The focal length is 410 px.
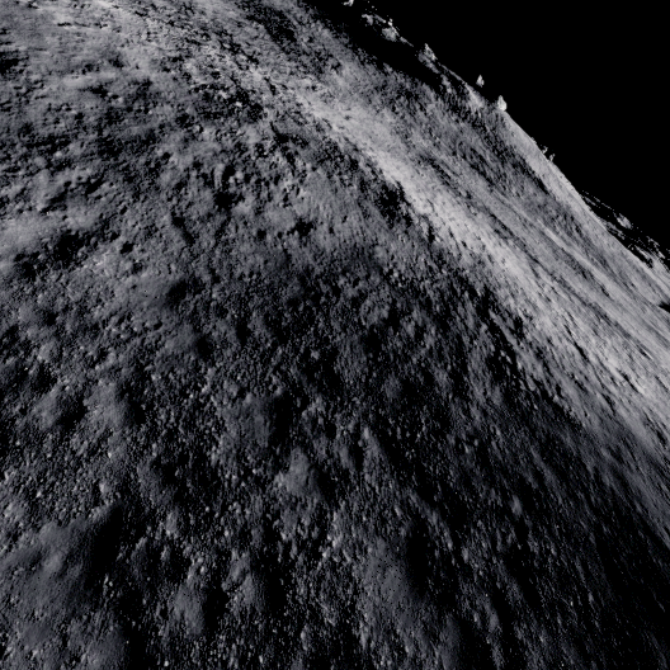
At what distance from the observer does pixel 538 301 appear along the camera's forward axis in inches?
915

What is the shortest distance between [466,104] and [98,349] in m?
86.3

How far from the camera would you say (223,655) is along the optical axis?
622 centimetres

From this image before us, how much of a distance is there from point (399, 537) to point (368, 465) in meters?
1.61

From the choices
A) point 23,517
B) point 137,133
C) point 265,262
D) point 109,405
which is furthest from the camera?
point 137,133

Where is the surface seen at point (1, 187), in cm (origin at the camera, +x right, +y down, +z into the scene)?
(-807, -360, 967)

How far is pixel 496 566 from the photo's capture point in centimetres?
921

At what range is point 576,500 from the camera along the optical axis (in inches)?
463

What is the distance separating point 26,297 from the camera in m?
8.32

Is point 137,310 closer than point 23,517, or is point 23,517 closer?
point 23,517

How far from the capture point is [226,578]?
6859 mm

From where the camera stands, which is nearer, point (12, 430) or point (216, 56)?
point (12, 430)

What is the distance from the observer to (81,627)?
5726 mm

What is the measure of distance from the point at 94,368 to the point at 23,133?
8.02 m

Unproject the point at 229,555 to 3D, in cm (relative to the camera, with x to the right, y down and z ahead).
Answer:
(-183, 376, 708)

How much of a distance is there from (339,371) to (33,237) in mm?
7991

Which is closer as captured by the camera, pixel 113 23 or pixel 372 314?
pixel 372 314

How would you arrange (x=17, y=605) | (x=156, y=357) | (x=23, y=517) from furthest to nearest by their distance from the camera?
(x=156, y=357) → (x=23, y=517) → (x=17, y=605)

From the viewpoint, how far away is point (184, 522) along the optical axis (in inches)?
279

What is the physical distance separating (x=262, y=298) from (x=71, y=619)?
25.8 ft

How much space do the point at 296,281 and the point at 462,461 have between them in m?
7.12

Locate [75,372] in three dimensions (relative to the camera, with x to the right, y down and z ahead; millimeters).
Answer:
(-5039, 708, 7865)

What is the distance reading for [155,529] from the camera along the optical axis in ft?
22.4
